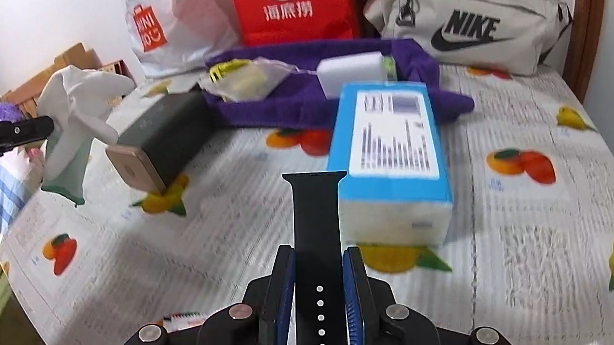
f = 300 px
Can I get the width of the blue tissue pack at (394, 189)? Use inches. approx. 3.4 inches
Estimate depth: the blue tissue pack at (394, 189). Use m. approx. 0.189 meters
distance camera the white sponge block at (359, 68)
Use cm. approx. 32.6 centimeters
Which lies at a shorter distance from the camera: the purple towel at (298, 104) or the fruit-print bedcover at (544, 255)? the fruit-print bedcover
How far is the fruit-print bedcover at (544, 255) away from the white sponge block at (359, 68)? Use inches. approx. 10.8 inches
